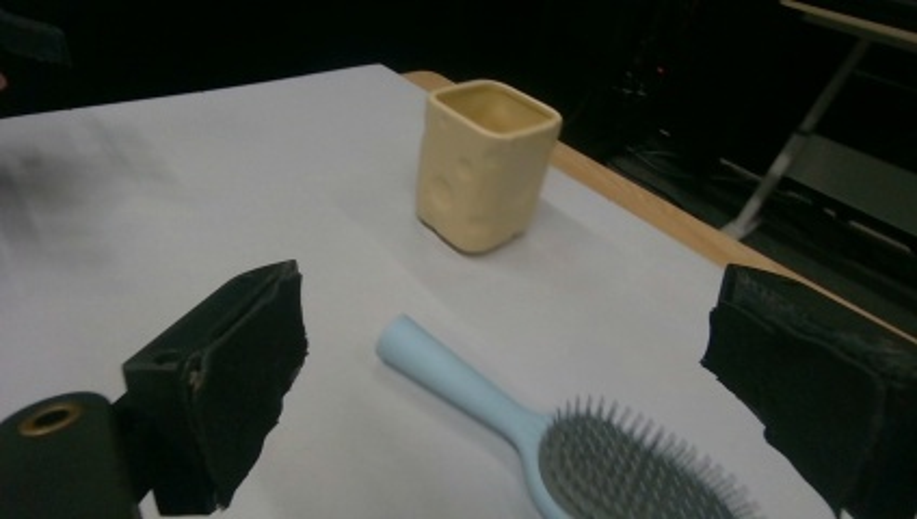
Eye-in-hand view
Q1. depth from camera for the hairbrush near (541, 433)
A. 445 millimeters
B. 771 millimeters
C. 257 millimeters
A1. C

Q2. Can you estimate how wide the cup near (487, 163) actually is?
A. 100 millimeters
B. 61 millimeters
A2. A

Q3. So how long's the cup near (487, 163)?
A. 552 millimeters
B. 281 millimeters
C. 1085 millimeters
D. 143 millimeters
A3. D

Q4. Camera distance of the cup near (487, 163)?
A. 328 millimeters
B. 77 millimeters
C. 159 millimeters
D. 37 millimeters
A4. A

